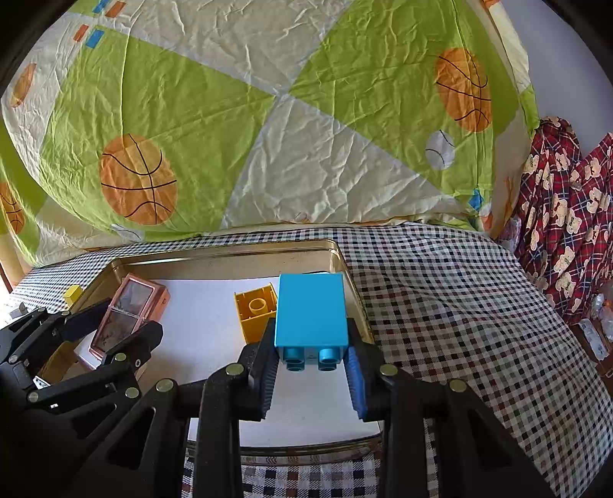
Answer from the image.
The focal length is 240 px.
The surface at (367, 221) — depth?
0.368 m
Camera-to-surface at (276, 145) range?
0.288 m
Guess how far the surface at (139, 170) is from the lens.
0.267 m
